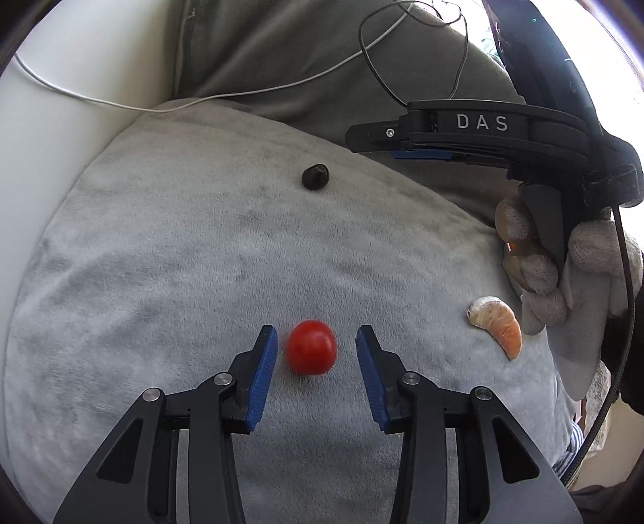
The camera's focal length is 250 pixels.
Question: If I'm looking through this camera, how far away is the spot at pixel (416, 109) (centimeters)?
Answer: around 7.7 cm

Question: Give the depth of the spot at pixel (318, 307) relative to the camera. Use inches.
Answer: around 6.5 in

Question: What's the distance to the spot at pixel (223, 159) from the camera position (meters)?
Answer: around 0.189 m

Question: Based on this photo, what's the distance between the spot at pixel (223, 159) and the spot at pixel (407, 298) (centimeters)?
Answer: around 19.6 cm

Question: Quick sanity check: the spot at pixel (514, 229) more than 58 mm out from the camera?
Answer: yep

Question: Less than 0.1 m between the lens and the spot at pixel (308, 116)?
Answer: nope

